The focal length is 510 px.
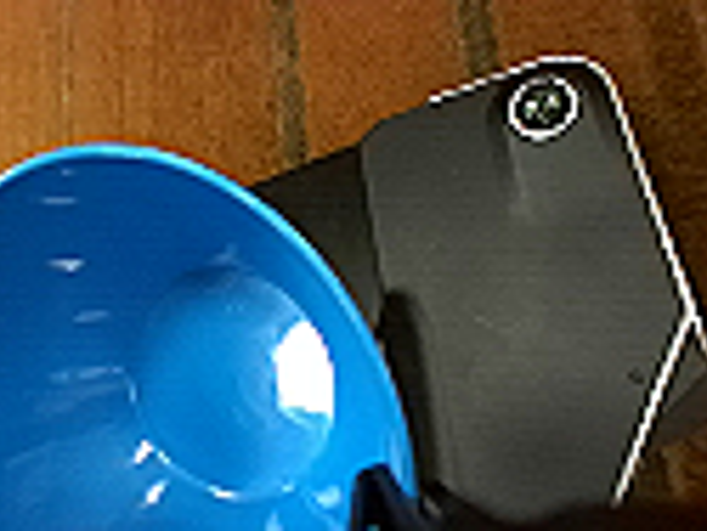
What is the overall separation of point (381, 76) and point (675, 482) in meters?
0.685

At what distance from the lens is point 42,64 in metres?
1.192

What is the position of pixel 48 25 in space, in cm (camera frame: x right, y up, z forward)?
(-74.7, 59.1, 119.7)

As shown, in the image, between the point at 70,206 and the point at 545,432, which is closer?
the point at 70,206

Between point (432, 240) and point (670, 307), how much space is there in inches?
7.38

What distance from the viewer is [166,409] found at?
18.8 centimetres

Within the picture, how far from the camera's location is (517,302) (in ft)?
1.433

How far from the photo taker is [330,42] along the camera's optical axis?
0.878 metres

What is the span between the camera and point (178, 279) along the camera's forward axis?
0.184 metres

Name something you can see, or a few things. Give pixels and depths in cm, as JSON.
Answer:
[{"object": "bright blue bowl", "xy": [132, 353], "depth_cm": 19.2}]

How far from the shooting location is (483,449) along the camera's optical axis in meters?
0.427

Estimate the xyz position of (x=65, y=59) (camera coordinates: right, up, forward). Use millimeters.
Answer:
(-680, 489, 1158)

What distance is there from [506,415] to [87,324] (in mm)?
345

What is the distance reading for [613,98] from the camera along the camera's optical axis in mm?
435

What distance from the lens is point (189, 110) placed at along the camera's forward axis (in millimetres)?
990

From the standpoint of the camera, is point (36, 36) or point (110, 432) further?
point (36, 36)

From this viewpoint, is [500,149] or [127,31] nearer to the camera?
[500,149]

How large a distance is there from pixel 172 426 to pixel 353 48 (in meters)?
0.800
